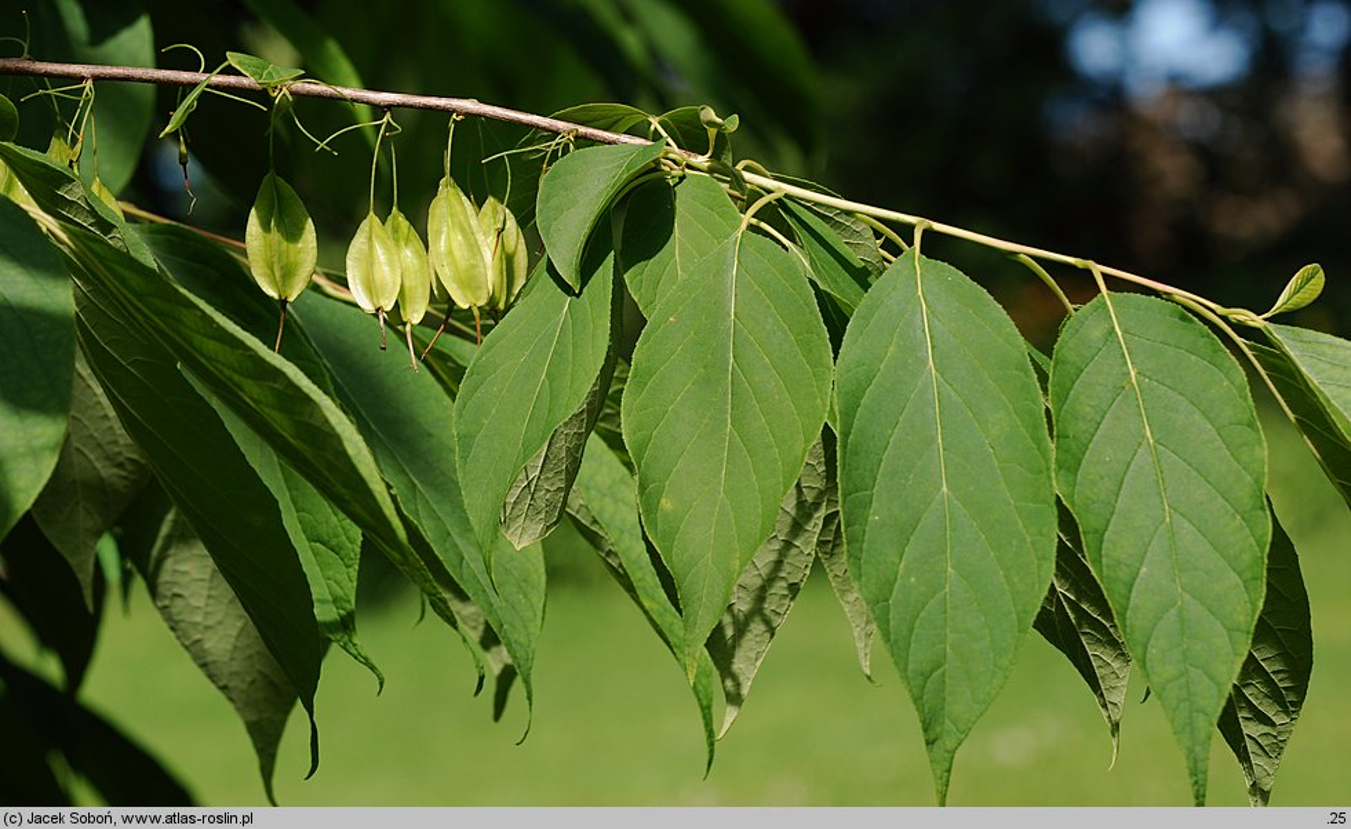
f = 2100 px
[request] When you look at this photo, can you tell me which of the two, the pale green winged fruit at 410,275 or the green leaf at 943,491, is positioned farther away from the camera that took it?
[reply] the pale green winged fruit
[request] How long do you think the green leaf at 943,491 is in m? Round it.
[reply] roughly 0.12m
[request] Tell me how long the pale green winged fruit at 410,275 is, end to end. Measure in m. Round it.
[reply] roughly 0.04m
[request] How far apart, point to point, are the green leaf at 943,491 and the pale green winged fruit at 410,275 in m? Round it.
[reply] roughly 0.15m
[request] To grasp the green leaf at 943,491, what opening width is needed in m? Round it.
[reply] roughly 0.05m
